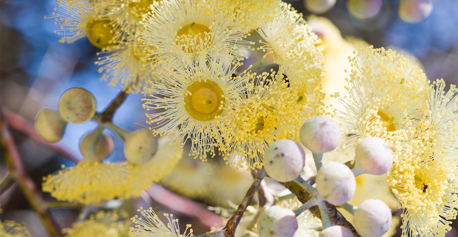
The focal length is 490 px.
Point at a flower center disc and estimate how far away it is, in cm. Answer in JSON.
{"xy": [204, 100], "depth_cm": 13.6}
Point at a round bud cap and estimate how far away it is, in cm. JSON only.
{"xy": [284, 160], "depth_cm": 11.1}
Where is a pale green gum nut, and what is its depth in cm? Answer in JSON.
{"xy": [335, 183], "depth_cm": 10.9}
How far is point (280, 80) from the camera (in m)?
0.134
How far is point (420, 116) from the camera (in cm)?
13.3
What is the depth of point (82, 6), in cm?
15.4
